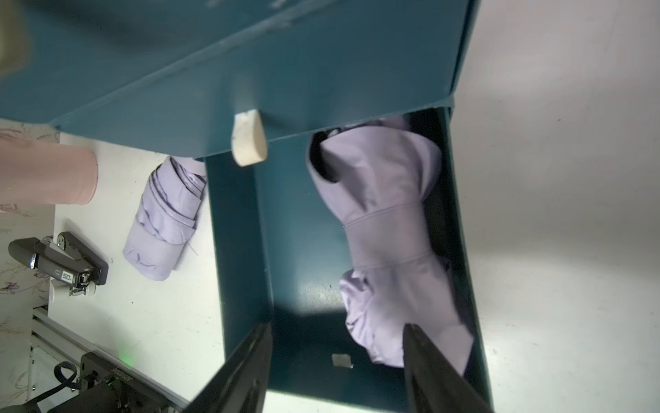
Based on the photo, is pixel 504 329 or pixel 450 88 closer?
pixel 450 88

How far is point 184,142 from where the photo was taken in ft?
0.451

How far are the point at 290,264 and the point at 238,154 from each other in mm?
145

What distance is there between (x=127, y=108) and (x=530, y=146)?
0.750 feet

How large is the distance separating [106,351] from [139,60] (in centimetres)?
47.4

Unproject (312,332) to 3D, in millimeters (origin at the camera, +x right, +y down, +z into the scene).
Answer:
(-18, 111, 217)

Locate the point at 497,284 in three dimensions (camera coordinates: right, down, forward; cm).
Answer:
(11.9, 5.3, 16.5)

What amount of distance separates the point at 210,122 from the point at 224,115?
1.0cm

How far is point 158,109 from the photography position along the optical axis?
3.73 inches

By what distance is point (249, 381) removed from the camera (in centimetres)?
8.0

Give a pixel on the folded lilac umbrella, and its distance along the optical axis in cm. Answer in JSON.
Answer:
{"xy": [388, 232], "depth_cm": 13.3}

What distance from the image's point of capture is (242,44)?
2.44 inches

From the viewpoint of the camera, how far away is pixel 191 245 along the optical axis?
286 mm

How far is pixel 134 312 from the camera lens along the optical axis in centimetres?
32.7

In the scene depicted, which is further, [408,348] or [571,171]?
[571,171]

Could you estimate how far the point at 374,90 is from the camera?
9.3 centimetres

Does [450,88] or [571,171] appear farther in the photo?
[571,171]

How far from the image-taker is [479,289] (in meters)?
0.169
